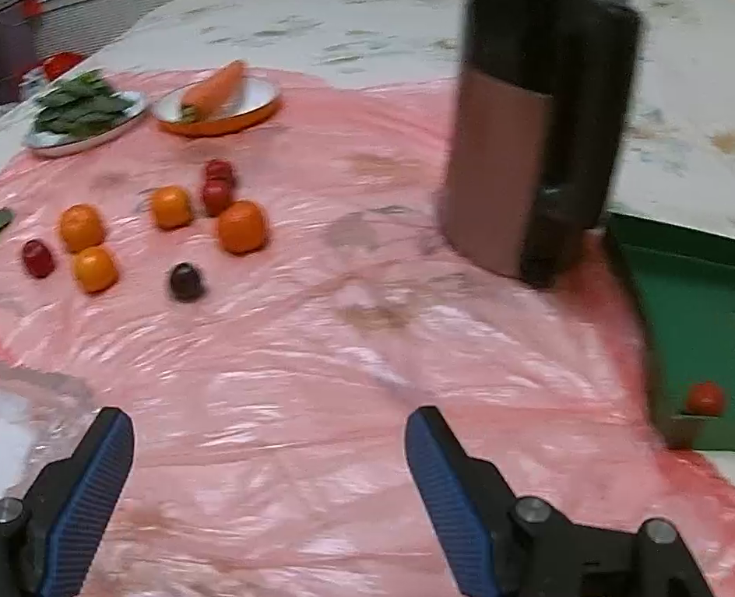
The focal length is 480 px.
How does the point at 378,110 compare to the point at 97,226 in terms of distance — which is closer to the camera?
the point at 97,226

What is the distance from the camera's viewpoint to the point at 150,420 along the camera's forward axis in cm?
25.6

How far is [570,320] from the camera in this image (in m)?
0.339

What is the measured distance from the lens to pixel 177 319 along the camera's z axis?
320 millimetres

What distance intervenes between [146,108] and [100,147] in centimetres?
11.1

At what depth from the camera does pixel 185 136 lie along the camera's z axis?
53.7 cm

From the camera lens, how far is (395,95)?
1.953 feet

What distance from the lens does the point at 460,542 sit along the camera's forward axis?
82 millimetres

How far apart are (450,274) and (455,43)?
2.164 ft

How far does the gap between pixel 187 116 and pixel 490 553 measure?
1.844 ft

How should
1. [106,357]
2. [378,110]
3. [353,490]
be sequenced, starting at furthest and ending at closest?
[378,110], [106,357], [353,490]

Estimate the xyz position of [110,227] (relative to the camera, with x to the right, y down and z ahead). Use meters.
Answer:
(-0.239, -0.067, 0.401)

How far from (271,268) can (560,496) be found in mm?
258

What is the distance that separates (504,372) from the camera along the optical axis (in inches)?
11.71

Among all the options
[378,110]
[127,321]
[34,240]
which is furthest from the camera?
[378,110]

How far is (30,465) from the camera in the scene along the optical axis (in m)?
0.226

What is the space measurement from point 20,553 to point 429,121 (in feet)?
1.830

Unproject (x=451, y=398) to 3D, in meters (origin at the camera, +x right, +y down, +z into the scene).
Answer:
(0.052, 0.060, 0.284)

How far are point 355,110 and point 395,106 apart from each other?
0.051 metres

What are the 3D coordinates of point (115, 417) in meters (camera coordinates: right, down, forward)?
(-0.059, 0.029, 0.100)

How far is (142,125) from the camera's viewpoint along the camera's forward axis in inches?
22.02

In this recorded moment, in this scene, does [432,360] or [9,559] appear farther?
[432,360]

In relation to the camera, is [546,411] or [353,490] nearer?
[353,490]
